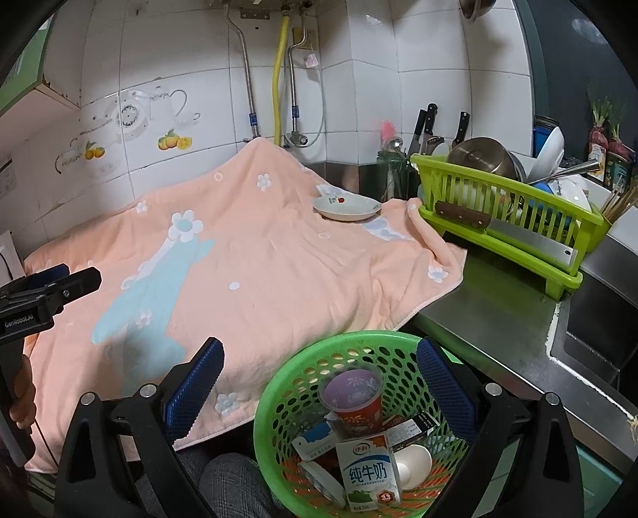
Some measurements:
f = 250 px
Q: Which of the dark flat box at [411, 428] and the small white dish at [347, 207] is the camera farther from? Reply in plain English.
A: Looks like the small white dish.
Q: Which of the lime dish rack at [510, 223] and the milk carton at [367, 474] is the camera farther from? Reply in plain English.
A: Looks like the lime dish rack.
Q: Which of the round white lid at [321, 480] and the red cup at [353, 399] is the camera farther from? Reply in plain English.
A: Looks like the red cup.
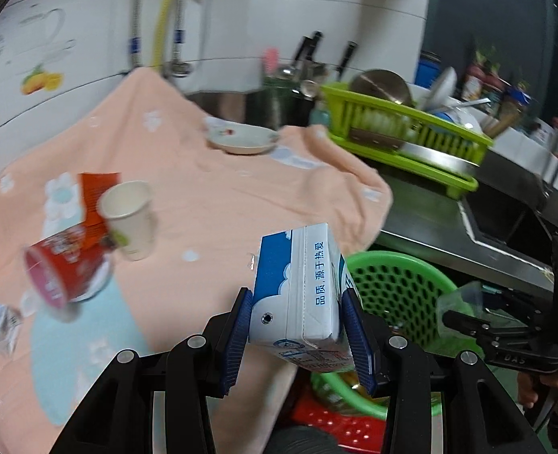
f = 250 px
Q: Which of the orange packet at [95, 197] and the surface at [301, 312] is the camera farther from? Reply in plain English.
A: Looks like the orange packet at [95, 197].
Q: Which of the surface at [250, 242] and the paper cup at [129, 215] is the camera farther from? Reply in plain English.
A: Looks like the surface at [250, 242].
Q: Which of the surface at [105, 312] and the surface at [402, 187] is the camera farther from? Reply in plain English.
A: Looks like the surface at [402, 187].
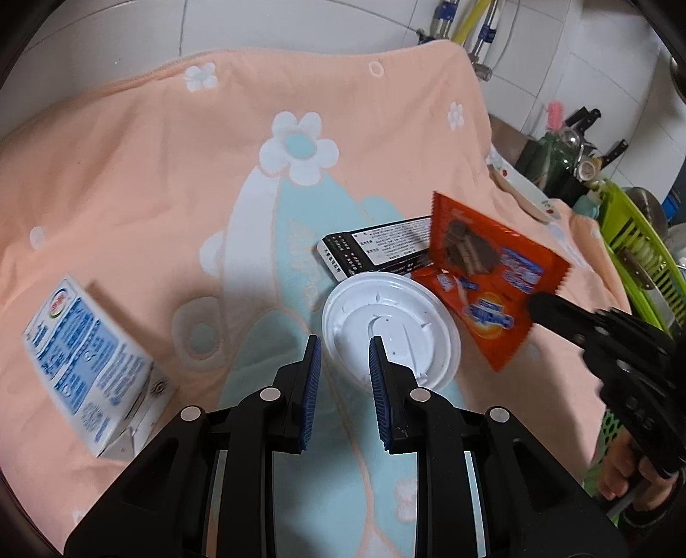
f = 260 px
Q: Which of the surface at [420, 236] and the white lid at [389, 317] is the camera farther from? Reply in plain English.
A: Looks like the surface at [420, 236].
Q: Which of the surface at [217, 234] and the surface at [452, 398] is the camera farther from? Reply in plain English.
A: Looks like the surface at [217, 234].
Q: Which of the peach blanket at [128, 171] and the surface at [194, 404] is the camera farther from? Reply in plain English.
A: Looks like the peach blanket at [128, 171].
